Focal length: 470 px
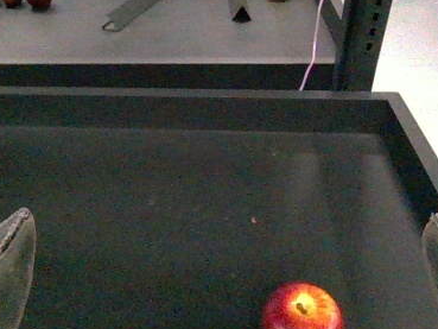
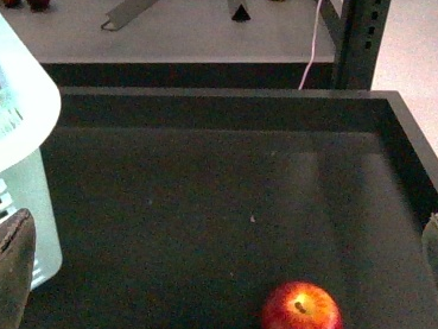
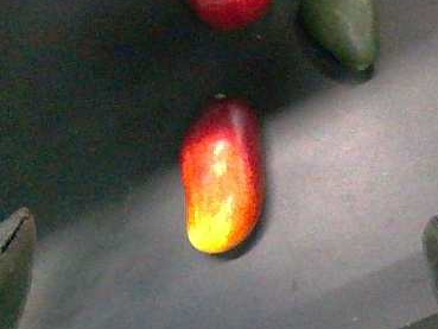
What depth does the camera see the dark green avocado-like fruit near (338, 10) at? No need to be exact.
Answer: 36 cm
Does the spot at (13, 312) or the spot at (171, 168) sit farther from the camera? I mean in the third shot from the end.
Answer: the spot at (171, 168)
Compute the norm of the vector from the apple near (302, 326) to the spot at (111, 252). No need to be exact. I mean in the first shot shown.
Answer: 26 cm
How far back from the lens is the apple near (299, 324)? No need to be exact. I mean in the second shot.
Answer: 46 cm
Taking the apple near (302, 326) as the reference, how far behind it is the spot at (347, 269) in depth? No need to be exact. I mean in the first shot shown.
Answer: 14 cm
